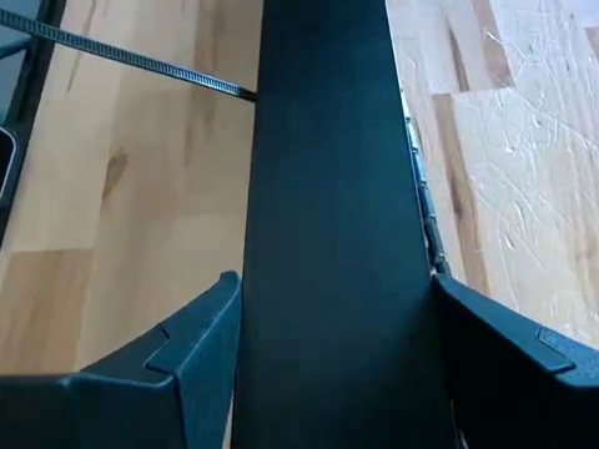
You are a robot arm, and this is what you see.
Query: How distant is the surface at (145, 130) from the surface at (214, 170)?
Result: The vector from the surface at (214, 170) to the surface at (145, 130) has a length of 0.052 metres.
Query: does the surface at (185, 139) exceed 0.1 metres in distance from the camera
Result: yes
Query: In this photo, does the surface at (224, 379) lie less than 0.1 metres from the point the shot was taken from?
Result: yes
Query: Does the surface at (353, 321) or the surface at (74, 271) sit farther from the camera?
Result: As for the surface at (353, 321) and the surface at (74, 271), the farther away is the surface at (74, 271).
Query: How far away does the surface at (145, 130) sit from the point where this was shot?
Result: The surface at (145, 130) sits 0.230 metres from the camera.
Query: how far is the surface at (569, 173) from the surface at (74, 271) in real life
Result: A straight line from the surface at (74, 271) to the surface at (569, 173) would be 0.244 metres long.
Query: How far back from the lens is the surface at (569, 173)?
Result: The surface at (569, 173) is at a depth of 0.189 metres.
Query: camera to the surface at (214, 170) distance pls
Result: The depth of the surface at (214, 170) is 0.214 metres.
